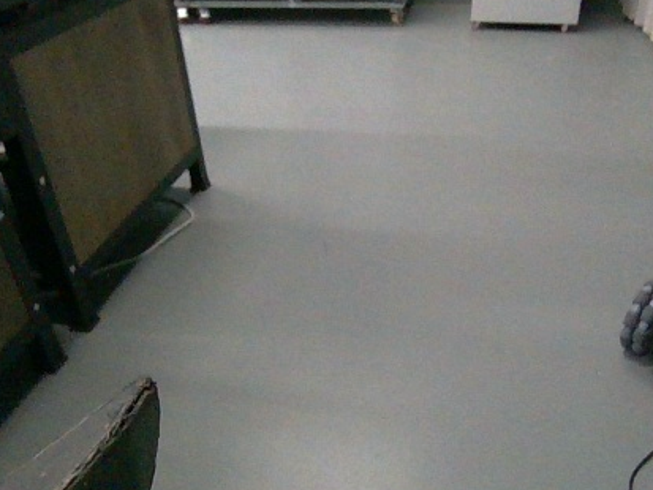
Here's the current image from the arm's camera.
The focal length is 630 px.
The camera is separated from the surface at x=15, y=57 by 44.4 inches.
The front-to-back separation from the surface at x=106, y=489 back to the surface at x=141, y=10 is 56.3 inches.
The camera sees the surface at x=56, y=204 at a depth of 48.4 inches.
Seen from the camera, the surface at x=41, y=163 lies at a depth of 47.0 inches.
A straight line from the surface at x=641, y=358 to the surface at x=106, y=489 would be 48.1 inches long.
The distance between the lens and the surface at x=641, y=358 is 44.3 inches.
